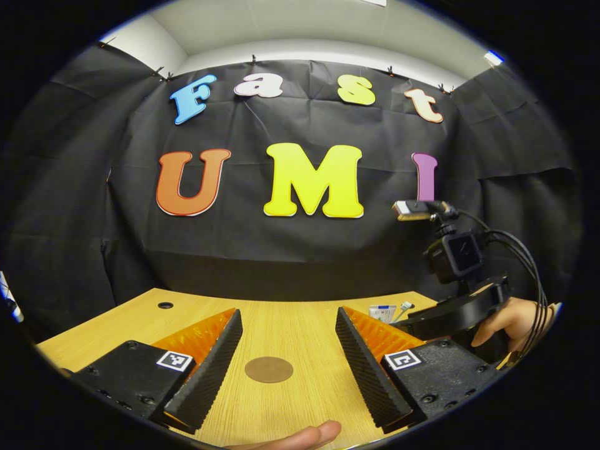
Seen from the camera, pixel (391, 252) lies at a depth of 690 mm.
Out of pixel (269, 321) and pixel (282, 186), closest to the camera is pixel (269, 321).
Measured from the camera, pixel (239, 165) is 643 mm away.
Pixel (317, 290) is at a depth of 663 mm.
